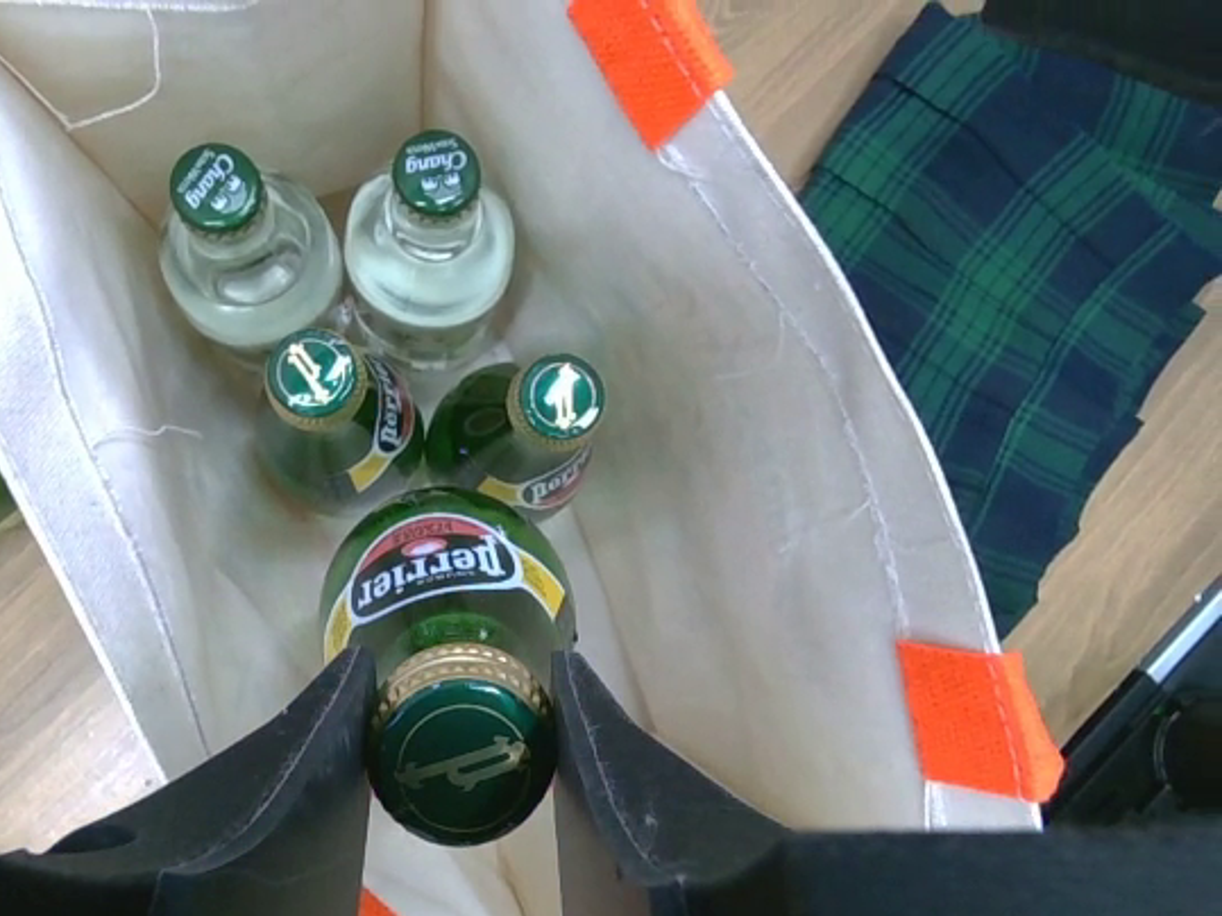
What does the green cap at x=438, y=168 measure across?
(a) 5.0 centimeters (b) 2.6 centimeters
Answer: (b)
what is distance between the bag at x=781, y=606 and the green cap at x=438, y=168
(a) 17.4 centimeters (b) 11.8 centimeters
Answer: (a)
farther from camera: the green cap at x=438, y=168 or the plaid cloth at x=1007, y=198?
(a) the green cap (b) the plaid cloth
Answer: (b)
